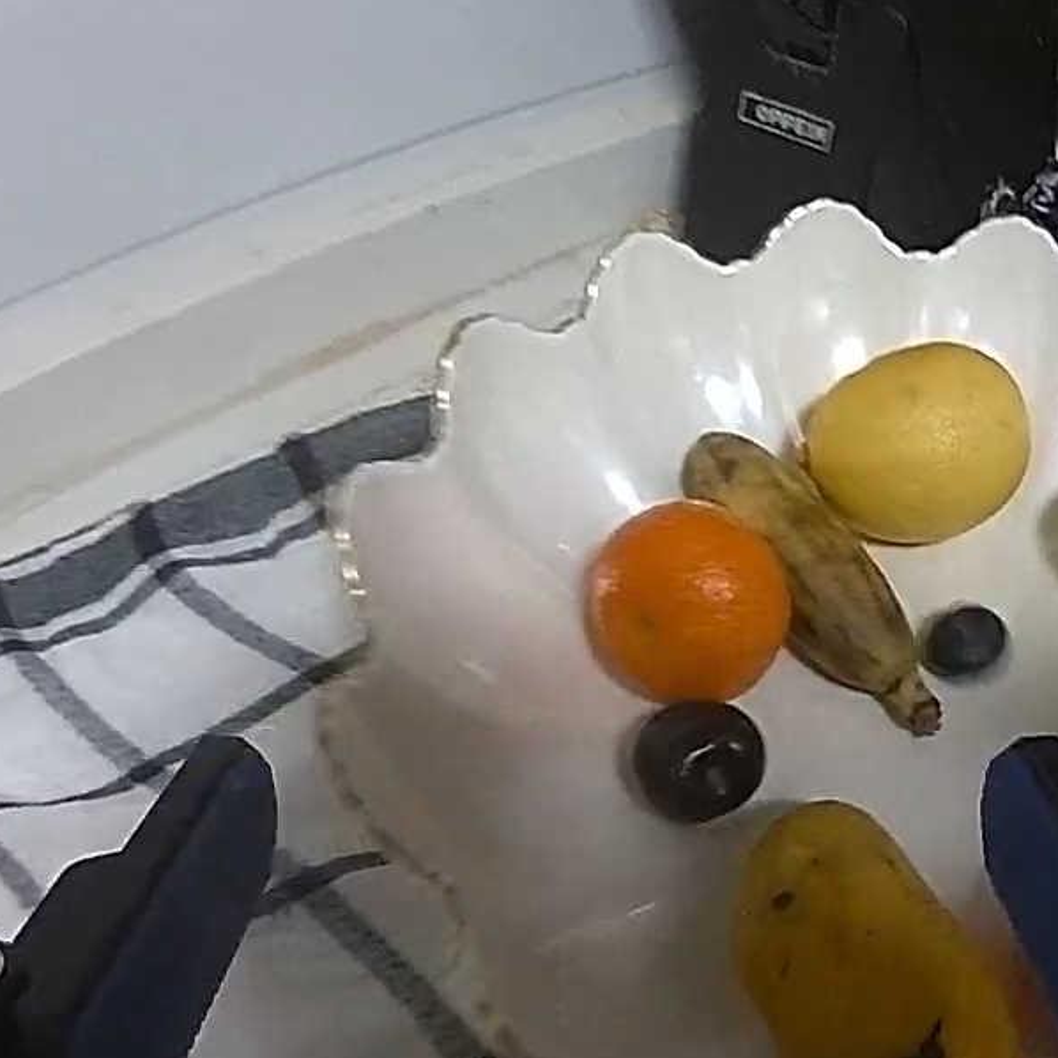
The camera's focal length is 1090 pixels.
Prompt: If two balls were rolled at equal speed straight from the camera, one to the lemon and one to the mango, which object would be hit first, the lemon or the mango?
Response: the mango

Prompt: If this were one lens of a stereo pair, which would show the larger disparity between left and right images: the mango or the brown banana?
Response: the mango

